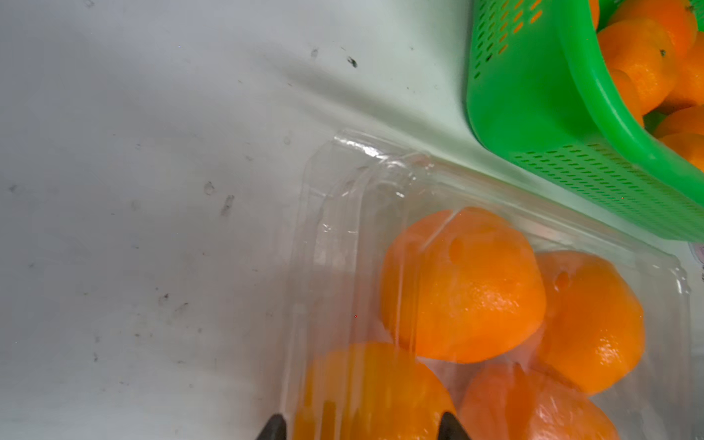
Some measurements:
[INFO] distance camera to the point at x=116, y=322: 13.0 centimetres
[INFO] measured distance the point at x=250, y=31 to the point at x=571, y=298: 20.8 centimetres
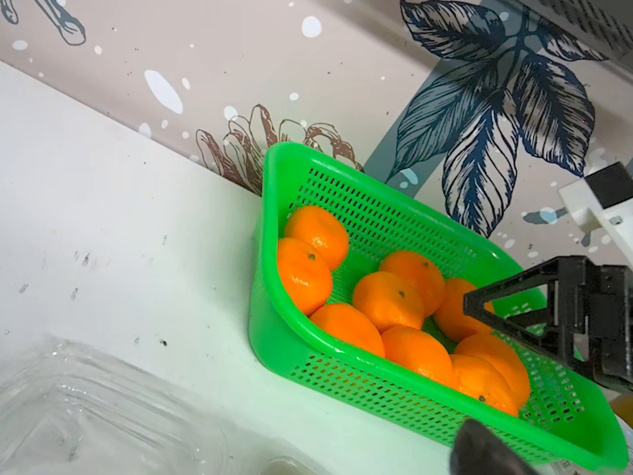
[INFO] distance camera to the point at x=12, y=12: 47.9 centimetres
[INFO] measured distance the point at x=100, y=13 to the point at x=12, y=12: 11.1 centimetres
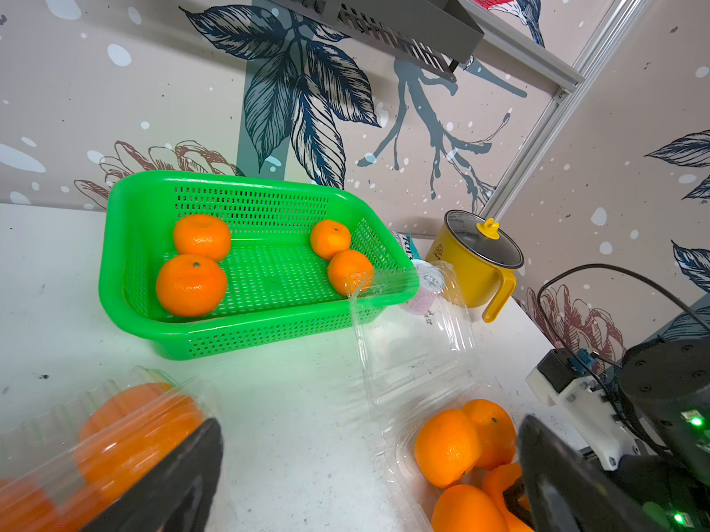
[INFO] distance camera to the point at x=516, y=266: 53.7 centimetres
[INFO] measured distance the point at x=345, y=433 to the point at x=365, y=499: 6.3 centimetres
